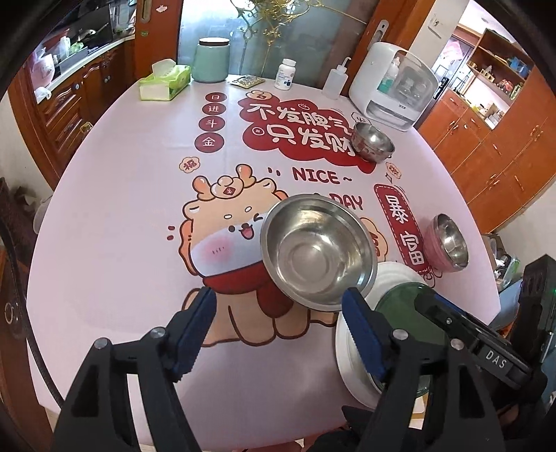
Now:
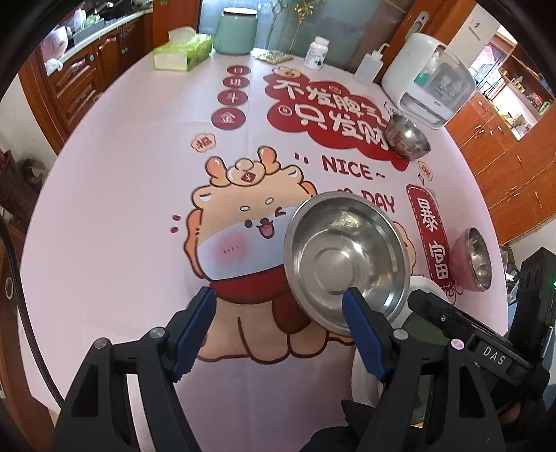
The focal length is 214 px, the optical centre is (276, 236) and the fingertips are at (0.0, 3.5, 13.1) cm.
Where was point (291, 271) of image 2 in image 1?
[269, 265]
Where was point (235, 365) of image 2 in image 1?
[228, 348]
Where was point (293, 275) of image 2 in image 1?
[272, 268]
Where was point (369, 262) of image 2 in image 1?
[339, 252]
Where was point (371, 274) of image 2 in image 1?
[342, 260]
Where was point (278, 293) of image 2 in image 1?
[261, 283]
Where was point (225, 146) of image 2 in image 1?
[207, 167]
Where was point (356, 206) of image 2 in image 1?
[322, 206]
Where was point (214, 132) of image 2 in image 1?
[198, 155]
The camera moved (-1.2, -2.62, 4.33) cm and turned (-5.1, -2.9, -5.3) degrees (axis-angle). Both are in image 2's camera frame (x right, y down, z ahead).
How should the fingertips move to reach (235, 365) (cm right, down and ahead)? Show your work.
Same point in image 1: (228, 348)
Lens distortion: too large to triangulate
Depth ~ 18.1 cm
Right of the camera ~ -4.0 cm
Down from the camera ~ 12.8 cm
Offset = (right, down, depth) - fingertips = (-4.0, 12.8, 18.1) - (0.0, 3.5, 13.1) = (-4.0, 9.3, 5.0) cm
Would closing now pinch that exact spot? no
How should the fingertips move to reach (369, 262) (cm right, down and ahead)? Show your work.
Same point in image 1: (339, 252)
Lens distortion: small
Without the rotation = (339, 252) rotated by (5.1, 2.9, 5.3) degrees = (350, 239)
Parallax in y = 239 - 262 = -23 px
Pixels from centre = 239 - 236 = 3 px
Depth = (focal length * move down - pixels from centre * move ahead) / parallax = (214 * (-2.62) - 3 * 4.33) / (-23) = (-560.68 - 12.99) / (-23) = -573.67 / (-23) = 24.9 cm
Right of the camera ~ 11.7 cm
Down from the camera ~ 3.3 cm
Offset = (right, down, depth) - fingertips = (11.7, 3.3, 24.9) - (0.0, 3.5, 13.1) = (11.7, -0.2, 11.8) cm
Would closing now pinch that exact spot? no
